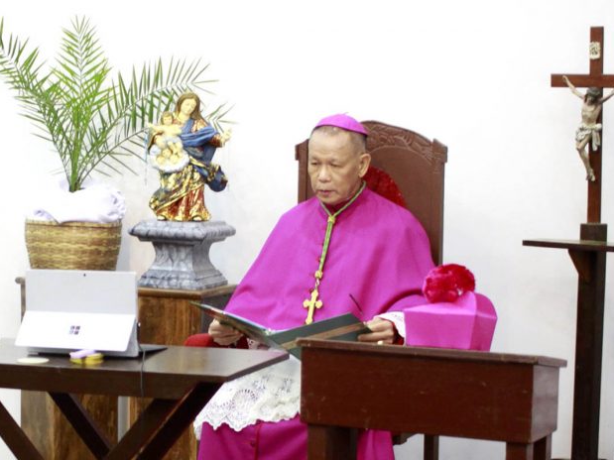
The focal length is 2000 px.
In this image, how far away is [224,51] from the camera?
34.6 feet

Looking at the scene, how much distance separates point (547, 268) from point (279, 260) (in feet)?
5.26

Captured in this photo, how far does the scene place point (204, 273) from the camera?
9637 millimetres

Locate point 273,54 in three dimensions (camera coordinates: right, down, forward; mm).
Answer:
(-176, -917, 10394)

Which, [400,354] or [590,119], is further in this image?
[590,119]

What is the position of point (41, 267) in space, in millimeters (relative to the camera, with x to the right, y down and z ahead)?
(-1321, 185, 9925)

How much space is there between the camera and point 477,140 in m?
9.74

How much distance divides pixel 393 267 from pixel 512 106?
1669 millimetres

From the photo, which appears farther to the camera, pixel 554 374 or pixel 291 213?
pixel 291 213

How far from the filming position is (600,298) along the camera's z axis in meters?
8.60

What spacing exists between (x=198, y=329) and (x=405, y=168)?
1.32 m

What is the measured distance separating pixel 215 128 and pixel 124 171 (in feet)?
3.22

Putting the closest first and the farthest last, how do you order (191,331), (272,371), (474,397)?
1. (474,397)
2. (272,371)
3. (191,331)

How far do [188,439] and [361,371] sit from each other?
11.4 ft

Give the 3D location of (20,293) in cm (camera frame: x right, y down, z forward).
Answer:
(-164, 37, 1141)

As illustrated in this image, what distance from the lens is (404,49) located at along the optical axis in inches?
392

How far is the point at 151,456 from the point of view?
22.0 feet

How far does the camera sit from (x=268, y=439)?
7601 mm

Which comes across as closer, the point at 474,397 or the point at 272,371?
the point at 474,397

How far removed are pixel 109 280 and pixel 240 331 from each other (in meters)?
0.86

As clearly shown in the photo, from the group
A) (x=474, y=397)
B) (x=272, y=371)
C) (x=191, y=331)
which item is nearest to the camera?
(x=474, y=397)

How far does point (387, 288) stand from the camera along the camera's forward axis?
8.21 m

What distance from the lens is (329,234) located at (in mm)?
8584
